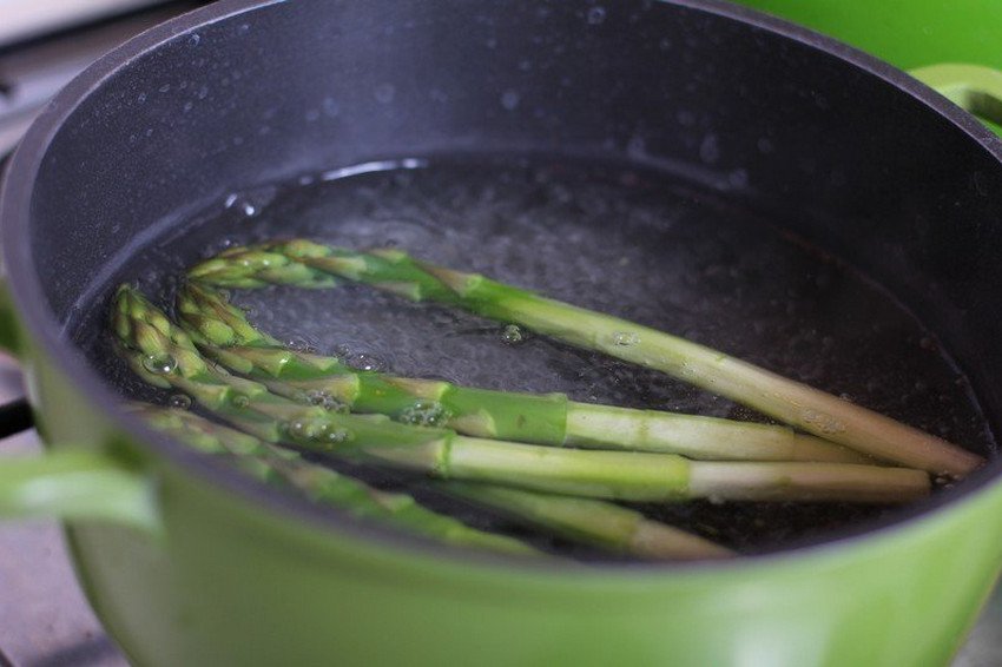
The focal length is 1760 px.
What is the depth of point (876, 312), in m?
0.444
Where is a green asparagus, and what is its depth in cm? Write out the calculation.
Position in the image: (478, 456)
Opposite edges: (130, 362), (925, 492)
Size in the image = √((925 - 130)² + (492 - 362)²) = 806 px
Real size ≈ 17.5 cm
Depth = focal length × real size / size in the image = 1760 × 17.5 / 806 = 38.2 cm
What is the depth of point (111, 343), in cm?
41.1
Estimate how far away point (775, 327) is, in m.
0.438
